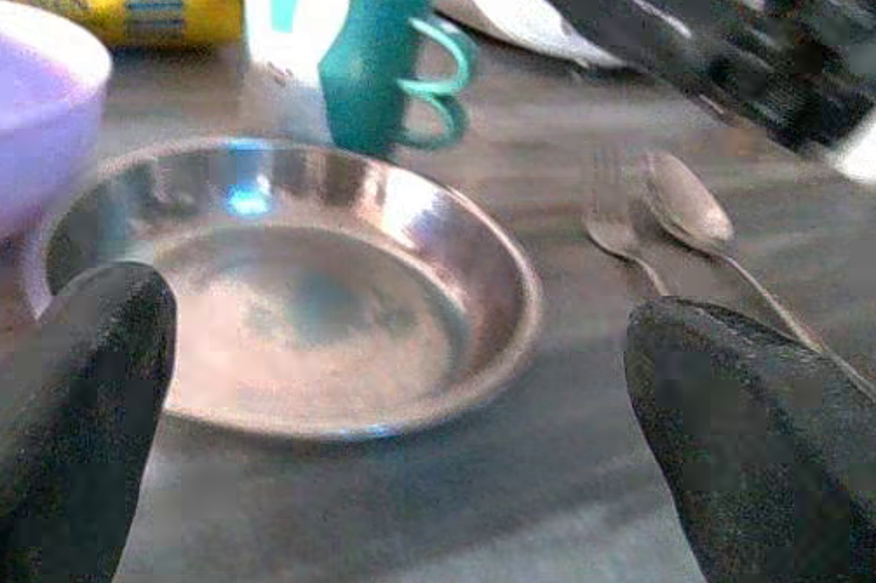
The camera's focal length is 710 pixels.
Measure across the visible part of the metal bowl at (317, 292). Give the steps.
True span ≈ 15.0 cm
Opposite edges: (25, 256), (538, 320)
Apparent span = √((538 - 25)² + (320 - 256)²) = 517 px
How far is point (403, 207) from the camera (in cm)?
27.5
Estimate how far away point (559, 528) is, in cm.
18.5
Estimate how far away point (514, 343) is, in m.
0.20
